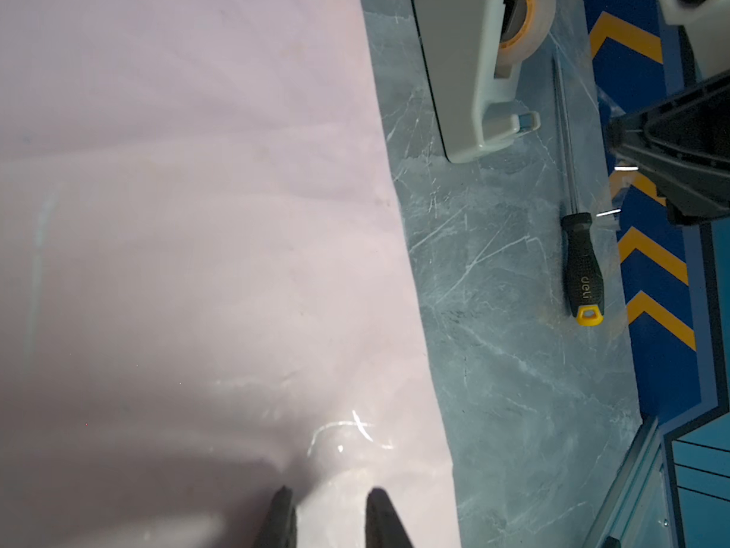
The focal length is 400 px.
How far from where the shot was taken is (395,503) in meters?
0.116

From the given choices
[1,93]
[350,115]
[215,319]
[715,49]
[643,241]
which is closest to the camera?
[1,93]

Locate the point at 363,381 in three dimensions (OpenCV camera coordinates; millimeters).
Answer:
(-1, 28, 111)

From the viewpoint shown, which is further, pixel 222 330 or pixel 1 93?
pixel 222 330

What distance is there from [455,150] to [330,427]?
212 mm

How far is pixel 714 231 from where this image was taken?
50.7 cm

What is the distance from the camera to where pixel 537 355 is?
0.358m

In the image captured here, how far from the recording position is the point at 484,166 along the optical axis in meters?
0.308

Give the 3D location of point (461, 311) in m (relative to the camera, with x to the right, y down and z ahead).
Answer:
(0.064, 0.024, 0.280)

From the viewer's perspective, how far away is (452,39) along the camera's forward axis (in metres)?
0.249

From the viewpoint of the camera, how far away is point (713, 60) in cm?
26.0

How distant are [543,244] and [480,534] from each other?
22.7 centimetres

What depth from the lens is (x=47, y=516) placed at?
6.1 cm

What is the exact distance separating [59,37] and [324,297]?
0.232ft

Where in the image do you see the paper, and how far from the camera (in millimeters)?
[85, 182], 66 millimeters

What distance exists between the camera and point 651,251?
1.810 feet

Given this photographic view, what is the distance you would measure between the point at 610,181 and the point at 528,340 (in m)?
0.320

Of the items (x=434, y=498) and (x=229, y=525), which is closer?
(x=229, y=525)
